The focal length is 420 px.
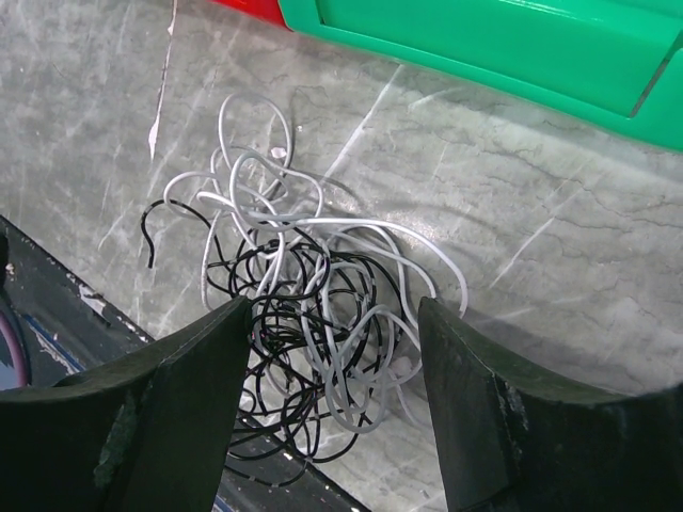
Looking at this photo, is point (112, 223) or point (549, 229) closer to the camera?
point (549, 229)

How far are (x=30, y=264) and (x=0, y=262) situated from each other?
1.56 inches

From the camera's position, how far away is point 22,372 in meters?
0.34

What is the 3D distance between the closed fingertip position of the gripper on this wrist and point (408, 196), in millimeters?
49

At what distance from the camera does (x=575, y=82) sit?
9.6 centimetres

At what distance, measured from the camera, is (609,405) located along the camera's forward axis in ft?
0.14

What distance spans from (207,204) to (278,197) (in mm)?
46

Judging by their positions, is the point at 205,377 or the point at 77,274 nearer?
the point at 205,377

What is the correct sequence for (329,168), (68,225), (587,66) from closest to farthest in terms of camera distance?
(587,66) < (329,168) < (68,225)

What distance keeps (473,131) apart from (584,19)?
0.191 feet

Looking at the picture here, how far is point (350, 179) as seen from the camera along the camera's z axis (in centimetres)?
17.0

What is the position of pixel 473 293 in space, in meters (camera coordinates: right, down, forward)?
(0.044, 0.014, 0.152)

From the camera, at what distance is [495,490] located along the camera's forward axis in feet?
0.23

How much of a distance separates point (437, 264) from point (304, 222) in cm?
5.3

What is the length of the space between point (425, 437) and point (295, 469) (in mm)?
76

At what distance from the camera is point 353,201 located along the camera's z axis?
171mm

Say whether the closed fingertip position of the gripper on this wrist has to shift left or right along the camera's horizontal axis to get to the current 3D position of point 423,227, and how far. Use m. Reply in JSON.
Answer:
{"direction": "right", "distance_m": 0.033}

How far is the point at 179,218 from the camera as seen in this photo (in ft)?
0.74

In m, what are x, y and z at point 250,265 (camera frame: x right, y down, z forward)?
(-0.047, 0.005, 0.195)

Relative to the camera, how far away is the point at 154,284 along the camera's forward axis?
0.804ft

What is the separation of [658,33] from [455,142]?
7.1 centimetres

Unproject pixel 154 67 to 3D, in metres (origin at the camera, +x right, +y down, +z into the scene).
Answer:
(-0.104, -0.099, 0.220)

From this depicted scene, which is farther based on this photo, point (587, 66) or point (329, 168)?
point (329, 168)

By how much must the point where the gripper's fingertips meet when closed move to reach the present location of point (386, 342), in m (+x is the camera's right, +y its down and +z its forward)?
(0.020, 0.018, 0.022)

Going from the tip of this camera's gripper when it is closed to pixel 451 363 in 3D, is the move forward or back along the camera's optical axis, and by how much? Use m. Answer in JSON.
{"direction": "back", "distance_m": 0.051}

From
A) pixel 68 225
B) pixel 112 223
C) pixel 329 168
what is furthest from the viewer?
pixel 68 225

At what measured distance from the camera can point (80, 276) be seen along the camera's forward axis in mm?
286
